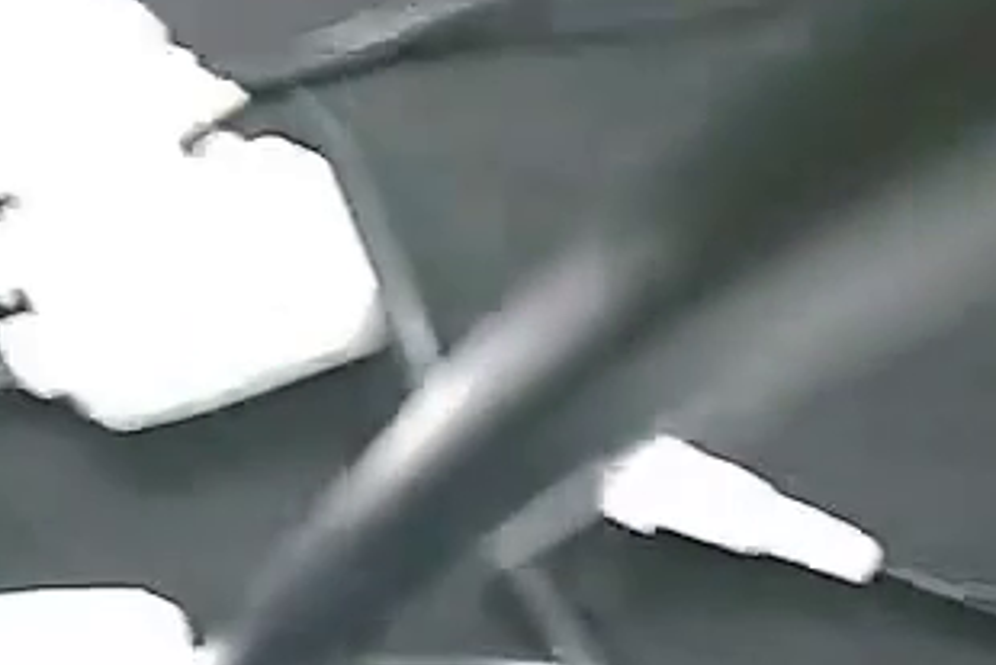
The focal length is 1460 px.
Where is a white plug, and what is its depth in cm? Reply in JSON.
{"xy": [200, 281], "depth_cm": 22.8}
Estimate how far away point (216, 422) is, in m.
0.24
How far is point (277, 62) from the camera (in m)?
0.26
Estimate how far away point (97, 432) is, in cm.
24.1
